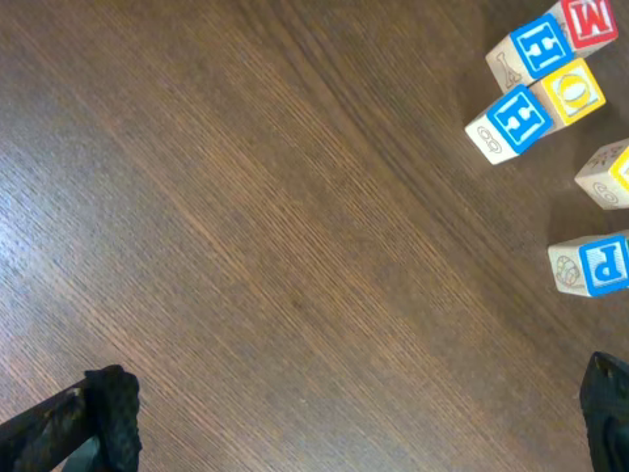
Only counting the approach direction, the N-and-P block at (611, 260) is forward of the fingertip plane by 141 mm.
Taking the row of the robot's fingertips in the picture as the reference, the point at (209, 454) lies below it.
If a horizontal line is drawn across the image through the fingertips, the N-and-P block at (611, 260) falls above it.
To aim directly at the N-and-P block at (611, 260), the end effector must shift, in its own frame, down.
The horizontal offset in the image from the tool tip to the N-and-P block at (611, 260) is 152 mm right.
